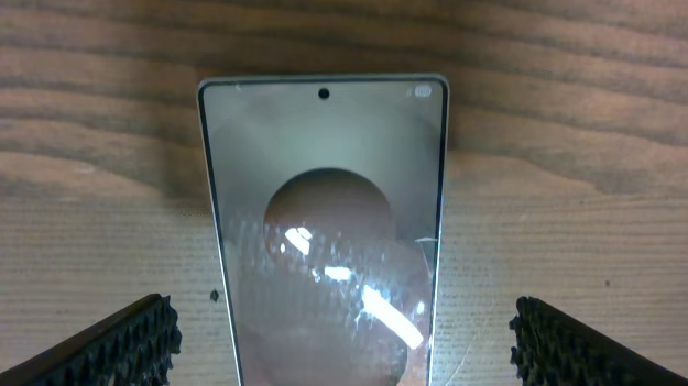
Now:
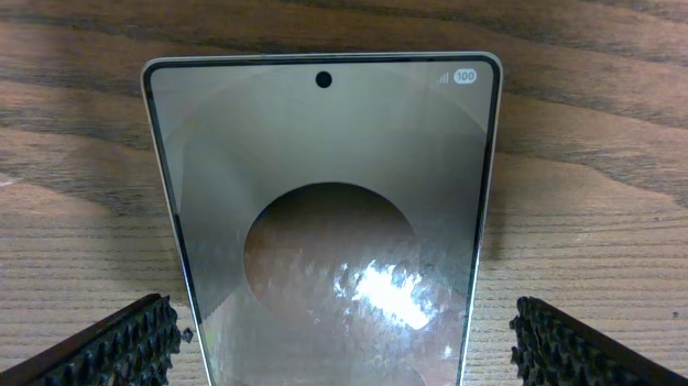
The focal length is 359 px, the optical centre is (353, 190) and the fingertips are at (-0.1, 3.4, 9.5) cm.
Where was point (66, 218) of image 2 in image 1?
[130, 198]
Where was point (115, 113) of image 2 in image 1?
[172, 119]
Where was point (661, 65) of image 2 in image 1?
[570, 85]
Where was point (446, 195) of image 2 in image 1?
[414, 181]
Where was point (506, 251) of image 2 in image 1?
[465, 227]
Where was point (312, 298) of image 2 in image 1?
[314, 262]
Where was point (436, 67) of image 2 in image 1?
[402, 85]
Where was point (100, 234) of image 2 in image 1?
[155, 212]
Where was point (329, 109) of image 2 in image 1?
[328, 116]
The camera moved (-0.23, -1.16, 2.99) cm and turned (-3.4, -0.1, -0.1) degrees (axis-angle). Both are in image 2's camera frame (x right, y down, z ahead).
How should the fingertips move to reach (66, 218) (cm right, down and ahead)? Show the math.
Same point in image 1: (130, 198)
Lens distortion: small
Corrected for the turn = (130, 198) rotated by (3.4, 0.1, 0.1) degrees = (131, 176)
Parallax in x = 131 - 66 = 65 px
Pixels from centre = 131 - 353 = -222 px
Depth = (focal length * move right - pixels from centre * move ahead) / parallax = (359 * (-0.23) - (-222) * 2.99) / 65 = (-82.57 - (-663.78)) / 65 = 581.21 / 65 = 8.9 cm
Right of the camera = (x - centre x) * depth / focal length = (66 - 353) * 8.9 / 359 = -7.1 cm
Down from the camera = (y - centre y) * depth / focal length = (218 - 190) * 8.9 / 359 = 0.7 cm
From the fingertips = (right, down, depth) - fingertips = (-7.1, 0.7, 8.9) - (-0.1, 3.4, 9.5) = (-7.0, -2.7, -0.6) cm
Between the fingers? no
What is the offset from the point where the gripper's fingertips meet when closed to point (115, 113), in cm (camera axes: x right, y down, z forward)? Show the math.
Same point in image 1: (172, 119)
Lens distortion: small
Corrected for the turn = (172, 119) rotated by (3.4, 0.1, 0.1) degrees = (170, 96)
Parallax in x = 170 - 115 = 55 px
Pixels from centre = 170 - 353 = -183 px
Depth = (focal length * move right - pixels from centre * move ahead) / parallax = (359 * (-0.23) - (-183) * 2.99) / 55 = (-82.57 - (-547.17)) / 55 = 464.6 / 55 = 8.4 cm
Right of the camera = (x - centre x) * depth / focal length = (115 - 353) * 8.4 / 359 = -5.6 cm
Down from the camera = (y - centre y) * depth / focal length = (113 - 190) * 8.4 / 359 = -1.8 cm
From the fingertips = (right, down, depth) - fingertips = (-5.6, -1.8, 8.4) - (-0.1, 3.4, 9.5) = (-5.5, -5.2, -1.1) cm
Between the fingers? no
